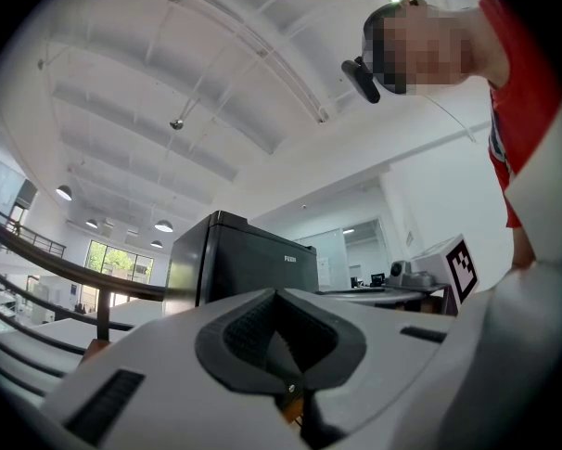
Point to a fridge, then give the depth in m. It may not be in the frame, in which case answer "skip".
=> column 244, row 266, 0.25 m
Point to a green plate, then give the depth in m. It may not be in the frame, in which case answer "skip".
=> skip
